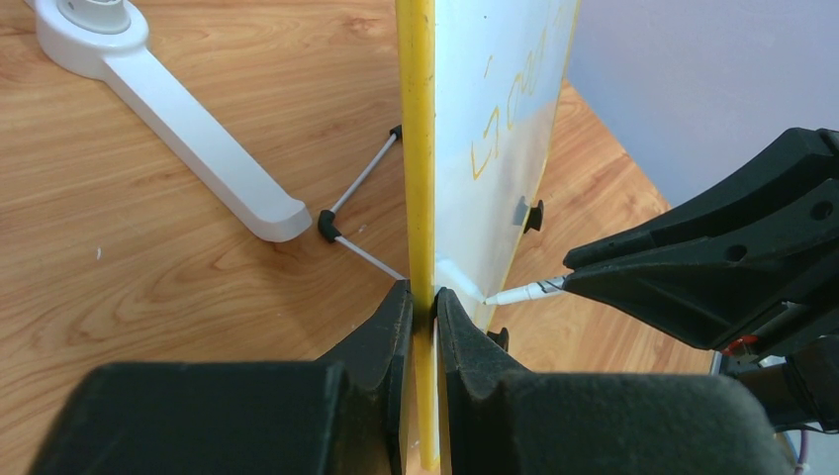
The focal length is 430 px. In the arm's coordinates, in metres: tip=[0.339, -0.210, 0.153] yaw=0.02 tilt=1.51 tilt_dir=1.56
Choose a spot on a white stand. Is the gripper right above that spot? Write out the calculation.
White stand: at (91, 30)
Spot straight below the gripper: (425, 295)
Error right in the picture ~ -0.181 m
Error up in the picture ~ 0.178 m
Picture right, in the arm's axes = (cos(yaw), sin(yaw)) = (cos(0.02), sin(0.02)) = (1.000, 0.020)
Picture up, in the arm's axes = (-sin(yaw), cos(yaw)) = (-0.020, 1.000)
Move = error right * picture right + error up * picture up = -0.181 * (1.000, 0.020) + 0.178 * (-0.020, 1.000) = (-0.185, 0.174) m
Goal = tip + move = (0.339, -0.210) + (-0.185, 0.174) = (0.154, -0.036) m
Length of the move = sqrt((-0.185)**2 + 0.174**2) = 0.254 m
Lined up (within 0.02 m)? 0.254 >= 0.02, so no
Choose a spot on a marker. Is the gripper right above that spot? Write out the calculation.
Marker: at (540, 289)
Spot straight below the gripper: (425, 295)
Error right in the picture ~ 0.094 m
Error up in the picture ~ 0.048 m
Picture right, in the arm's axes = (cos(yaw), sin(yaw)) = (cos(0.02), sin(0.02)) = (1.000, 0.020)
Picture up, in the arm's axes = (-sin(yaw), cos(yaw)) = (-0.020, 1.000)
Move = error right * picture right + error up * picture up = 0.094 * (1.000, 0.020) + 0.048 * (-0.020, 1.000) = (0.093, 0.050) m
Goal = tip + move = (0.339, -0.210) + (0.093, 0.050) = (0.432, -0.160) m
Length of the move = sqrt(0.093**2 + 0.050**2) = 0.106 m
Lined up (within 0.02 m)? 0.106 >= 0.02, so no
